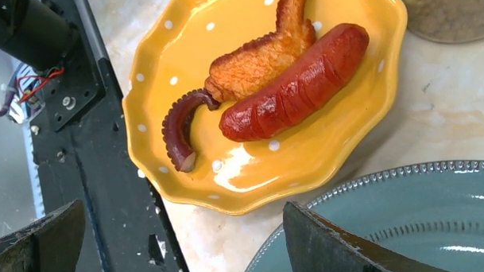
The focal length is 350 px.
Sliding the grey-green plate near (441, 210) straight sideways out of the frame, which way is the longer trip, left or right?
left

If this photo were placed immediately to the left of another photo, would the grey-green plate near (441, 210) be closer to the join than to this photo's outer edge?
yes

